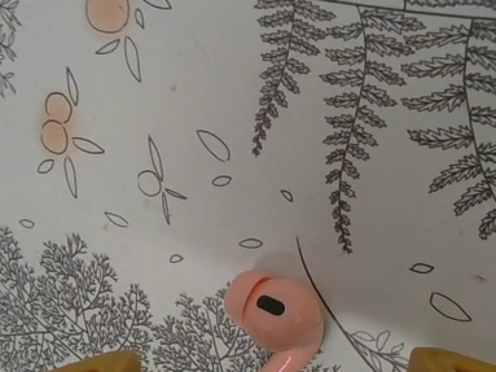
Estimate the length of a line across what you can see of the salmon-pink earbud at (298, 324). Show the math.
Physical size ~ 1.6 cm
Edge pixels: (252, 338), (324, 317)
Size in the image = sqrt((324 - 252)**2 + (338 - 317)**2) = 75 px
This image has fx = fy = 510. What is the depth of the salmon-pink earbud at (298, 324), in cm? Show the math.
Depth = focal length * physical size / size in the image = 510 * 1.6 / 75 = 10.9 cm
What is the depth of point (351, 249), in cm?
10.6
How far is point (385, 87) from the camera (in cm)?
9.7
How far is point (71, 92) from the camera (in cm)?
12.8
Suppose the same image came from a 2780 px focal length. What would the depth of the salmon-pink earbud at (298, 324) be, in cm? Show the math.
Depth = focal length * physical size / size in the image = 2780 * 1.6 / 75 = 59.3 cm
